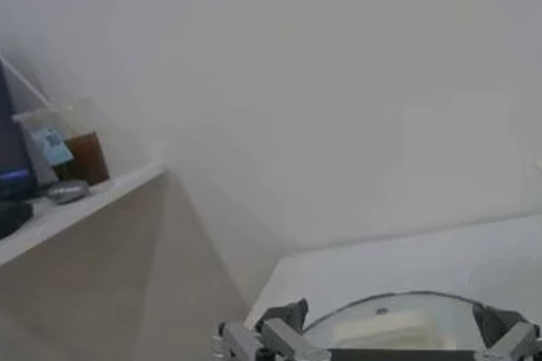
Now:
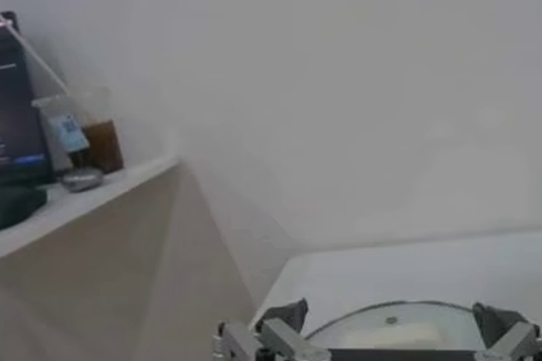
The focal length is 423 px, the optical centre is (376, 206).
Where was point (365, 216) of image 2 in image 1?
[353, 213]
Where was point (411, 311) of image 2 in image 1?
[402, 301]
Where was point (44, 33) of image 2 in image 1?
[20, 48]
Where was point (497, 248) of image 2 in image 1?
[483, 237]
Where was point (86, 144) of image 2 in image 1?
[70, 156]
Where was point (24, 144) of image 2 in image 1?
[7, 159]
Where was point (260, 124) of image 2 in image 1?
[244, 128]
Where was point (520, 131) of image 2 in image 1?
[499, 120]
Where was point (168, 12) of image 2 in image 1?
[145, 20]
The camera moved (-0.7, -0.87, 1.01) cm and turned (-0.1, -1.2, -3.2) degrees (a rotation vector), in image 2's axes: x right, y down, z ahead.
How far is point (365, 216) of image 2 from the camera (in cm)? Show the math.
Match in image 1: (353, 213)
Lens distortion: small
Corrected for the turn = (353, 213) rotated by (0.1, 1.2, 3.2) degrees = (362, 211)
Disparity in y = 211 − 216 = -5 px, too small to triangulate
Depth ≈ 72.4 cm
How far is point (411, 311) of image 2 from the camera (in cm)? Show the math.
Match in image 1: (402, 301)
Lens distortion: small
Corrected for the turn = (402, 301) rotated by (0.1, 1.2, 3.2) degrees = (406, 302)
Disparity in y = 302 − 311 = -9 px, too small to triangulate
Depth ≈ 52.6 cm
